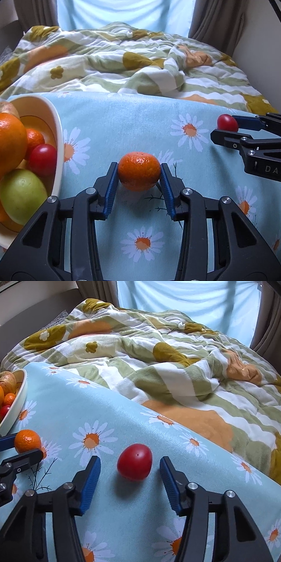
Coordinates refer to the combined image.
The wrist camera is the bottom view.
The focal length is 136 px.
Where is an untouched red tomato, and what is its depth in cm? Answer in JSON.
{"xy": [135, 462], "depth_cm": 10.9}
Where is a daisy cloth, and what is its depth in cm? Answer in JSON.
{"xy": [76, 407], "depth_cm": 17.7}
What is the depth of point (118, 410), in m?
0.165
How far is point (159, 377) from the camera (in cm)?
33.5
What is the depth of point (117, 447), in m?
0.142
